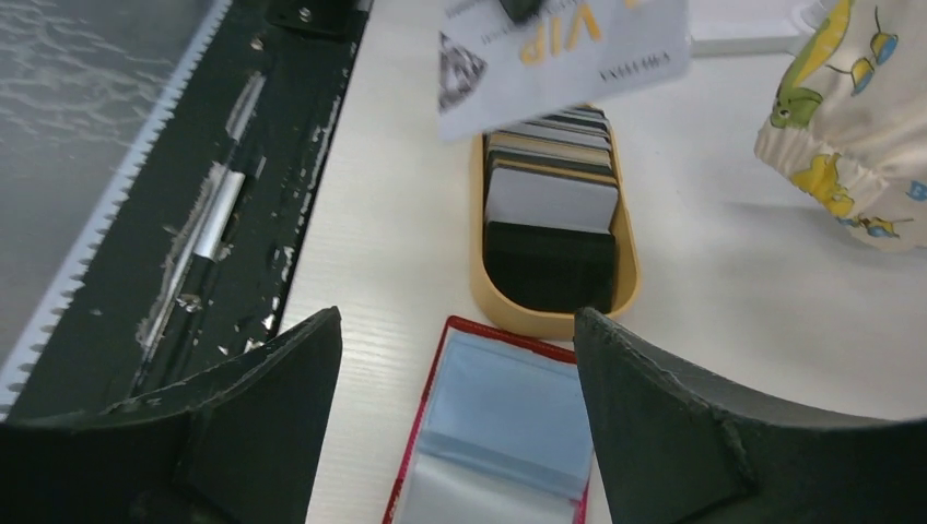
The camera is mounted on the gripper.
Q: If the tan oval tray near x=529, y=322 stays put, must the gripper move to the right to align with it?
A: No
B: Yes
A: B
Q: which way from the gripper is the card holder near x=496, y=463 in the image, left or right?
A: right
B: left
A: A
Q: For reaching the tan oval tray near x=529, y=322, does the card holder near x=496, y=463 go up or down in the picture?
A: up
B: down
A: A
